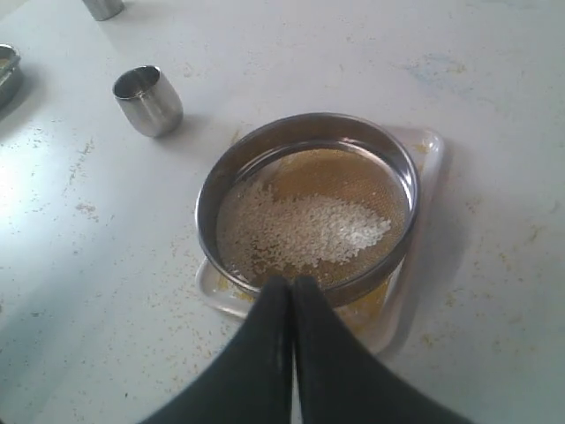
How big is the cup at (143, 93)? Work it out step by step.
True size ≈ 8.8 cm
Endpoints: (129, 71), (169, 132)
Size in pixels = √((169 - 129)² + (132 - 71)²) = 73 px
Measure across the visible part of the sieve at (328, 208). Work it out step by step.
True size ≈ 19.7 cm
Endpoints: (200, 192), (414, 220)
Size in pixels = √((414 - 200)² + (220 - 192)²) = 216 px
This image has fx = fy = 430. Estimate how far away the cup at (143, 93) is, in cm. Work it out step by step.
Depth = focal length × true size / size in pixels = 430 × 8.8 / 73 = 51.8 cm
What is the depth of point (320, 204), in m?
0.431
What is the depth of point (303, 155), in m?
0.476
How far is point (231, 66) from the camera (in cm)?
63.4
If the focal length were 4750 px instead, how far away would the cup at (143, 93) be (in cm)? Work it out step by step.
Depth = focal length × true size / size in pixels = 4750 × 8.8 / 73 = 572.6 cm
